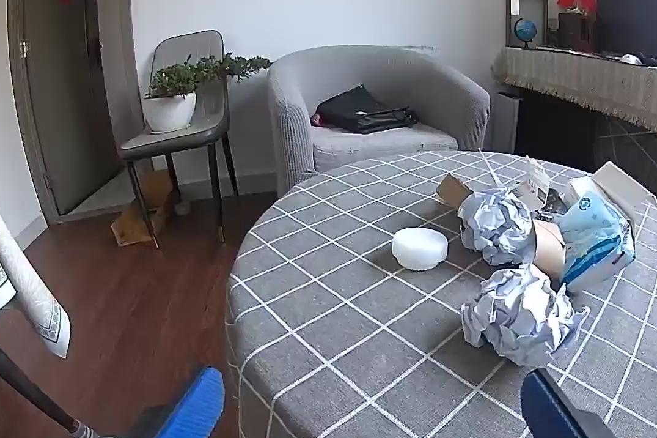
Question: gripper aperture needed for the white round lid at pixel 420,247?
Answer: around 4.0 centimetres

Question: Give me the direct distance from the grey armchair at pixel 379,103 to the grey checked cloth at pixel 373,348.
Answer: around 137.0 centimetres

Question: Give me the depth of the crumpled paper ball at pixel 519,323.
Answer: around 17.2 centimetres

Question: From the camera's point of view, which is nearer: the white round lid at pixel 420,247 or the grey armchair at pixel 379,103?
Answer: the white round lid

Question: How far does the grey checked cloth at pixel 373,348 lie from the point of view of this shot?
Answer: around 19.6 centimetres

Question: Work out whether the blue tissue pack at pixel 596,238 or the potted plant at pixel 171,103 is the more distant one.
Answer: the potted plant

